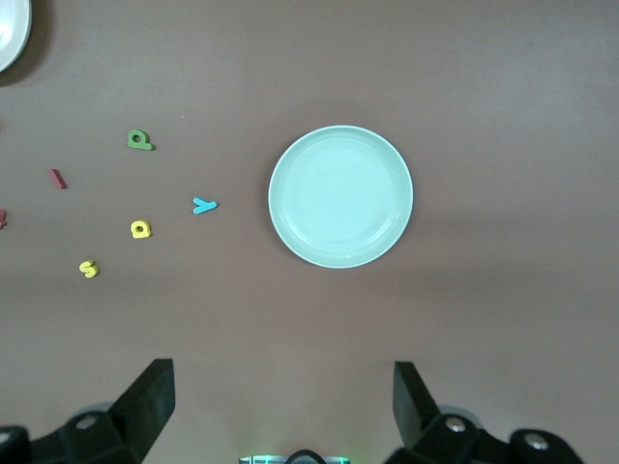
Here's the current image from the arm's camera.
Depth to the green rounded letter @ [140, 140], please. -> 51.4 cm.
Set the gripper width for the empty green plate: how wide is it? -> It's about 19.9 cm across.
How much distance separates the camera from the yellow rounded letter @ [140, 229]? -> 54.9 cm from the camera.
